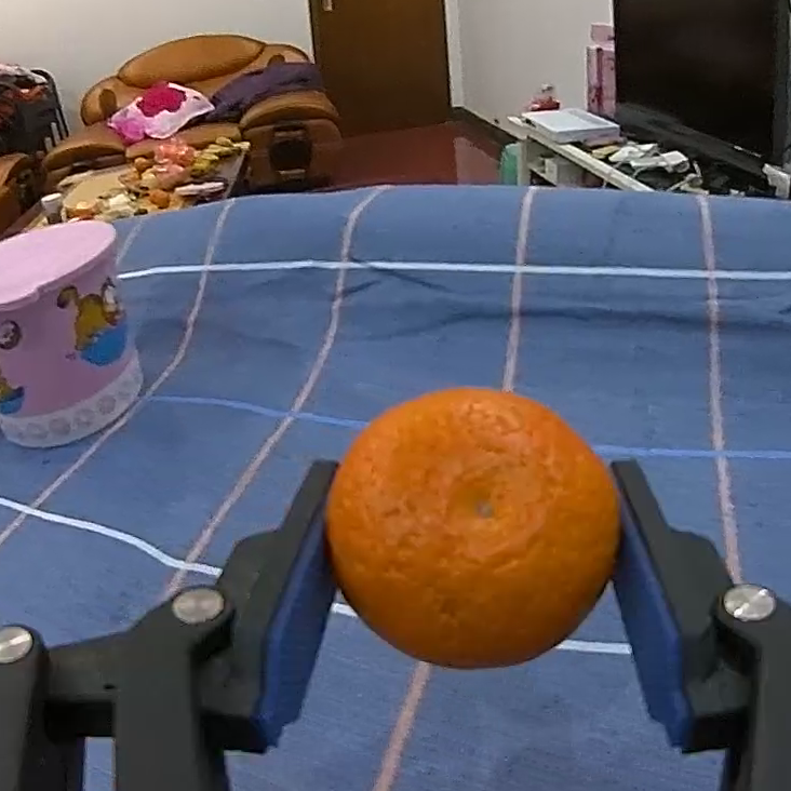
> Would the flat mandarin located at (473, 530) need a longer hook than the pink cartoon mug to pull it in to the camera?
no
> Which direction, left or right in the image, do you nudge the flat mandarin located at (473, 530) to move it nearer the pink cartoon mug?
left
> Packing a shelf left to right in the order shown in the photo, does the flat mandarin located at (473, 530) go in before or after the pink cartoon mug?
after
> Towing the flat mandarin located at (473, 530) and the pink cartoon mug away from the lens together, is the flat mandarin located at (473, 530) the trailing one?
yes
